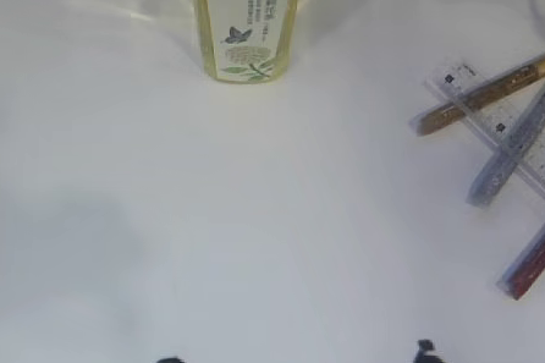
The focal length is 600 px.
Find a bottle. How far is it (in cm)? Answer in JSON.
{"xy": [245, 5], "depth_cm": 32.4}
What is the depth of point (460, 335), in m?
0.417
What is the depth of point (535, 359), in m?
0.420
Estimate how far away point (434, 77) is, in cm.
44.4
